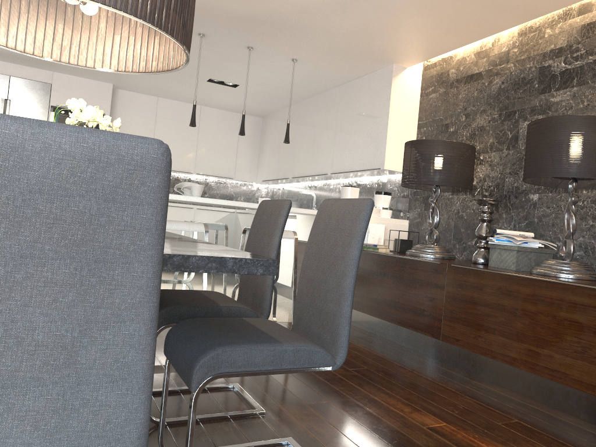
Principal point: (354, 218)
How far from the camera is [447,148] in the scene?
13.1 feet

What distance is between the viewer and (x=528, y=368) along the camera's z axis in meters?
2.86

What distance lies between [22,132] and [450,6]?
3452 mm

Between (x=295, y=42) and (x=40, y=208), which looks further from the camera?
(x=295, y=42)

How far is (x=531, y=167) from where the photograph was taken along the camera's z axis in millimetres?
3095

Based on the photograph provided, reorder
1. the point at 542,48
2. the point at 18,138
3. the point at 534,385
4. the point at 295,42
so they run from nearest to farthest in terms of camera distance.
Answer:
the point at 18,138 < the point at 534,385 < the point at 542,48 < the point at 295,42

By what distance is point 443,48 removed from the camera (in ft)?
14.6

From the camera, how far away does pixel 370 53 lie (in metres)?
4.77

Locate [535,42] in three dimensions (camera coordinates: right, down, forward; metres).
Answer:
(1.39, -1.35, 3.94)

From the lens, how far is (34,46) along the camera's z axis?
6.23ft

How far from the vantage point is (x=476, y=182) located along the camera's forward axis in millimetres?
4344

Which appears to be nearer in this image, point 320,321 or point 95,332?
point 95,332

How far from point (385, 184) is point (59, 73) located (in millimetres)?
4461

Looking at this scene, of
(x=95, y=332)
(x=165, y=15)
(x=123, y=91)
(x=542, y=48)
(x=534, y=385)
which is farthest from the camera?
(x=123, y=91)

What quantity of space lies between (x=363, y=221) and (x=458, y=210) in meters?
2.94

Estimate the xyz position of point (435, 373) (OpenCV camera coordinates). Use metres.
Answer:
(0.51, 0.98, 3.21)

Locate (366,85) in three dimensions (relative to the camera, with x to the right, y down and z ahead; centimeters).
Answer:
(13, -140, 539)

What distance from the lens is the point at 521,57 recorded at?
13.3 feet

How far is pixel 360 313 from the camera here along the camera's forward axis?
4.50m

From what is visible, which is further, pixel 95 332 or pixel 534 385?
pixel 534 385

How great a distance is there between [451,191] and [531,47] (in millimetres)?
1327

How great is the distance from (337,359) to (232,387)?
1.15 m

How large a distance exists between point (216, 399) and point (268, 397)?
9.9 inches
